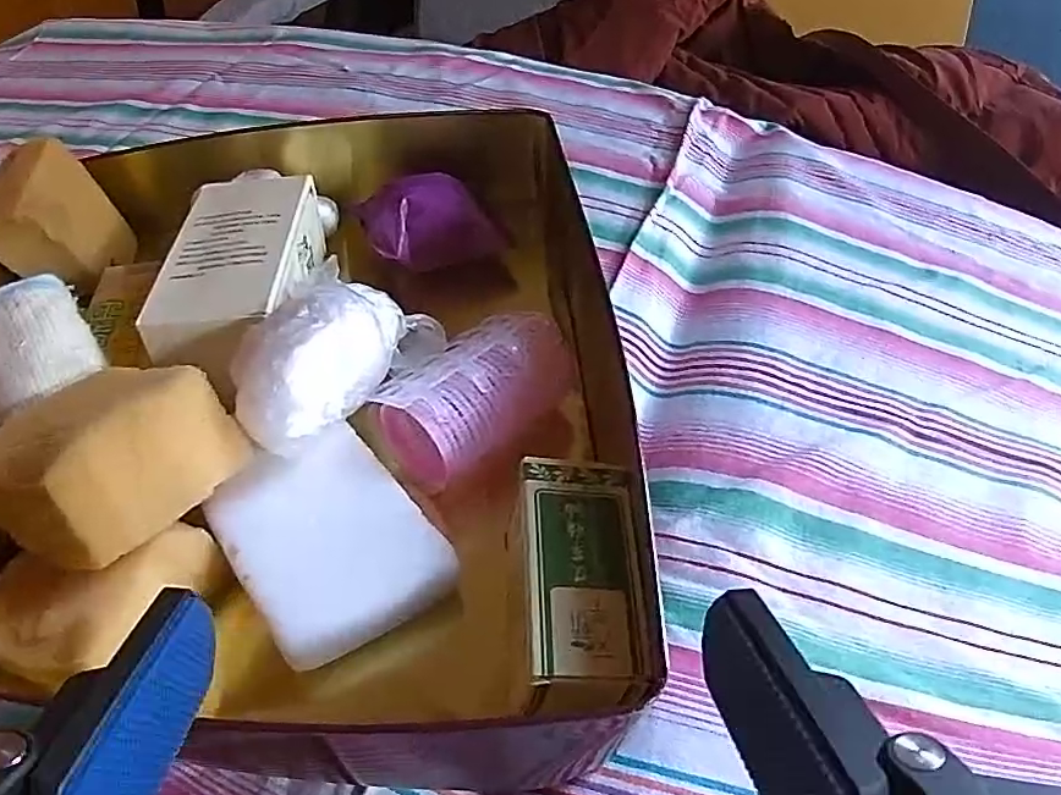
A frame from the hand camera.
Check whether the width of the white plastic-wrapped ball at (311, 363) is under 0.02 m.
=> No.
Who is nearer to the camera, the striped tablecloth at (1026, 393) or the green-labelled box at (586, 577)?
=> The green-labelled box.
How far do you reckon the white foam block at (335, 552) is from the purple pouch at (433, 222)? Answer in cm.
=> 16.2 cm.
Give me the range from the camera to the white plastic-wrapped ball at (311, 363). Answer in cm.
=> 22.2 cm.
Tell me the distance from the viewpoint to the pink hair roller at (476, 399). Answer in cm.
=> 24.0 cm.
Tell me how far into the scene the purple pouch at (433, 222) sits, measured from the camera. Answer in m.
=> 0.319 m.
